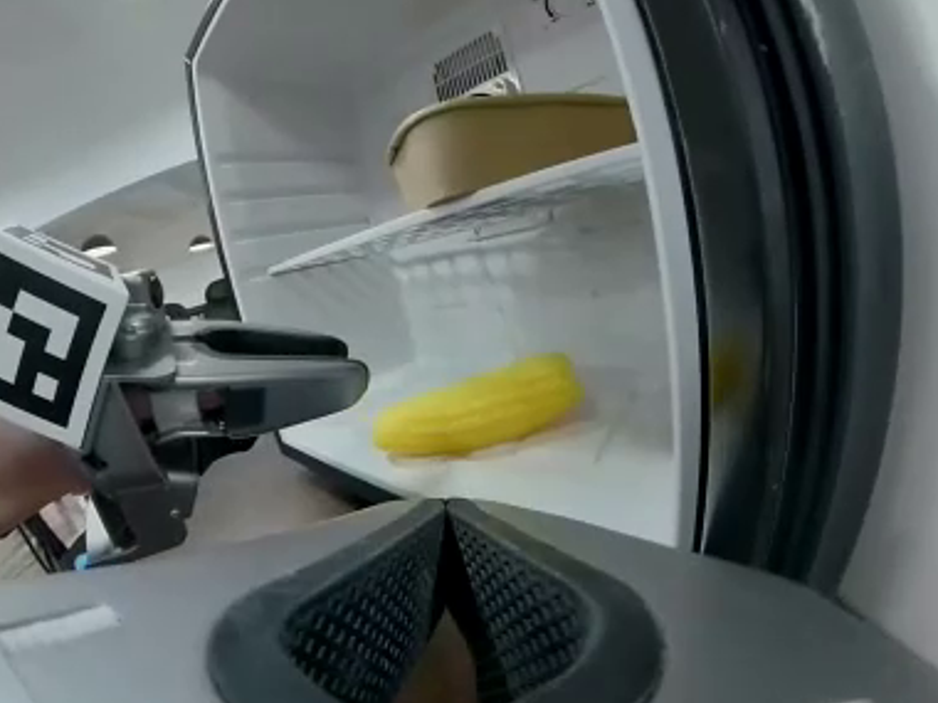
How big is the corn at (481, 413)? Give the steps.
Real size ≈ 15.3 cm
Edges: (380, 447), (579, 381)
Apparent size = √((579 − 380)² + (447 − 381)²) = 210 px
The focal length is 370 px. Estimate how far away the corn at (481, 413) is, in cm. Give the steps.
Distance from the camera = focal length × real size ÷ apparent size = 370 × 15.3 ÷ 210 = 27.0 cm
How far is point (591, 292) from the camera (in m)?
0.337
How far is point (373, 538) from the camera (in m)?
0.082
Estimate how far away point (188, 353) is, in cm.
15.0
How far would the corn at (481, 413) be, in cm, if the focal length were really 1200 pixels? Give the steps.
Distance from the camera = focal length × real size ÷ apparent size = 1200 × 15.3 ÷ 210 = 87.4 cm
